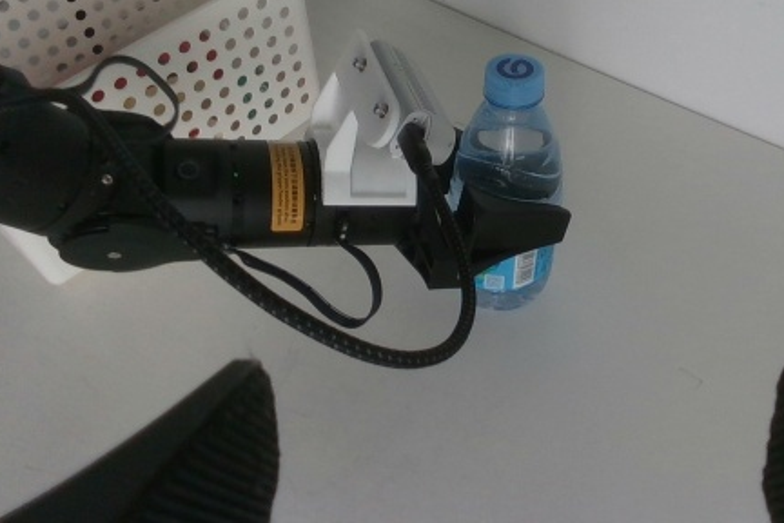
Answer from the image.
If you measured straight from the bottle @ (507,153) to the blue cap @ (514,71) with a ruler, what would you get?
roughly 4.5cm

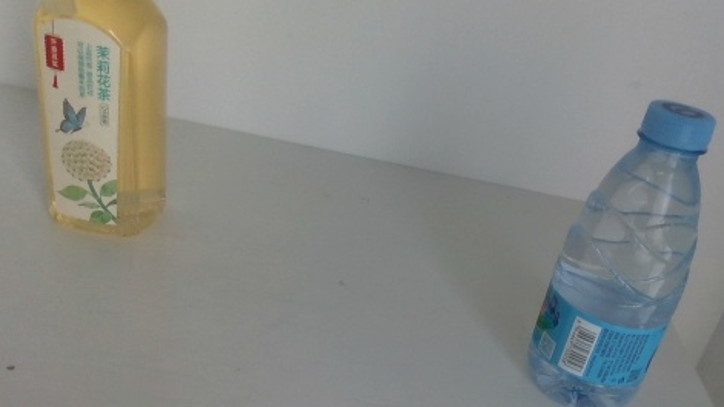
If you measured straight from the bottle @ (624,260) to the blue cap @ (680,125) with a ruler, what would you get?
roughly 7.0cm

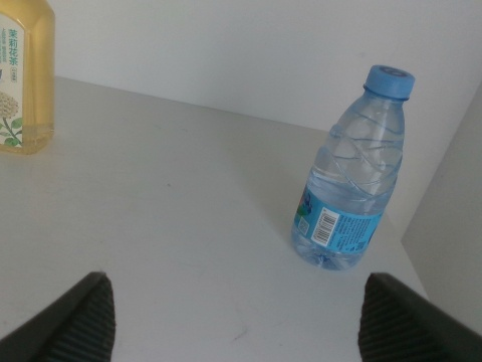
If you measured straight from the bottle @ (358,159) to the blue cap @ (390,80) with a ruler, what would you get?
roughly 6.1cm

